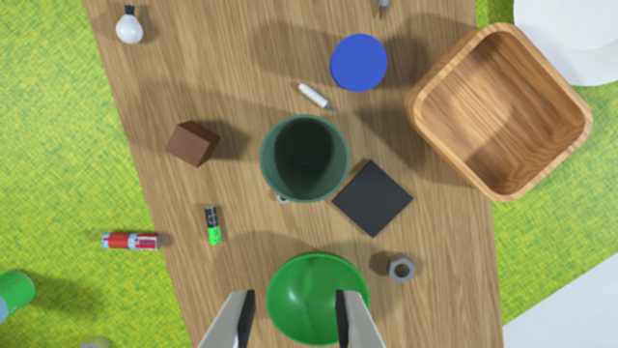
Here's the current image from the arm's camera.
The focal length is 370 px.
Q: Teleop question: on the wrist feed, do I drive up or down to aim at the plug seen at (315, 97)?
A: up
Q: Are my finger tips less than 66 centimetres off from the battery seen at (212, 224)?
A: yep
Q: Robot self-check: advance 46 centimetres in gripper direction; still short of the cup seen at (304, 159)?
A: nope
